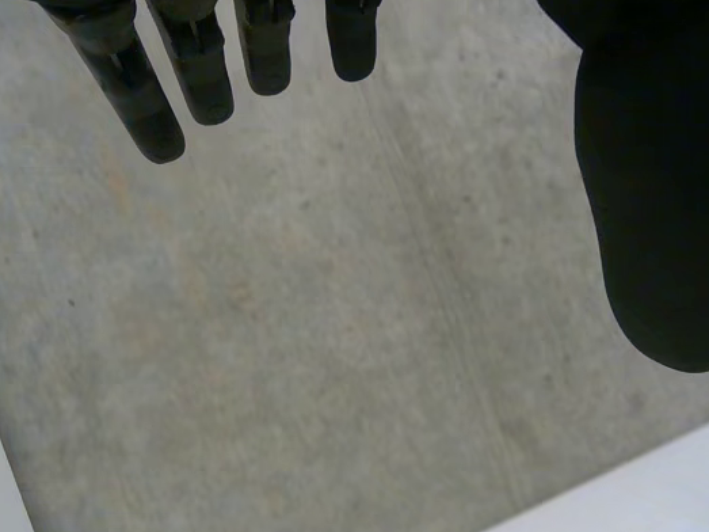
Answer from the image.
Relative to the camera, the spot at (x=393, y=411) sits at a depth of 0.691 m.
Looking through the camera, the spot at (x=164, y=527) is about 0.645 m away.
The distance from the camera to the spot at (x=71, y=220) is 0.652 m.
The spot at (x=317, y=500) lies at roughly 0.670 m from the camera.
The estimated depth of the spot at (x=279, y=517) from the camera is 0.663 m.
